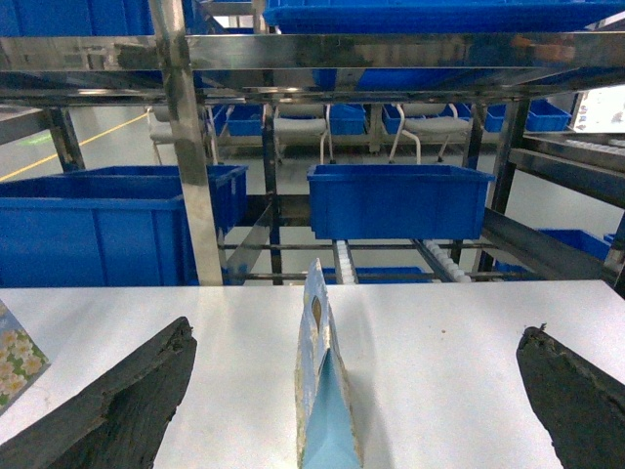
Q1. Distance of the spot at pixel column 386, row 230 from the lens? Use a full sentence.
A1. Seen from the camera, the spot at pixel column 386, row 230 lies at a depth of 1038 millimeters.

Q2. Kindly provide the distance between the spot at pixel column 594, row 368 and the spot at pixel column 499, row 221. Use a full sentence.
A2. The actual distance between the spot at pixel column 594, row 368 and the spot at pixel column 499, row 221 is close to 1082 millimeters.

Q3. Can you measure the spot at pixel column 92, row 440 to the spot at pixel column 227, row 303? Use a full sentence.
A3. distance from the spot at pixel column 92, row 440 to the spot at pixel column 227, row 303 is roughly 520 millimeters

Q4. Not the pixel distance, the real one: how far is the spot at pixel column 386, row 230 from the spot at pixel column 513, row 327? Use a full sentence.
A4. The vector from the spot at pixel column 386, row 230 to the spot at pixel column 513, row 327 has a length of 544 millimeters.

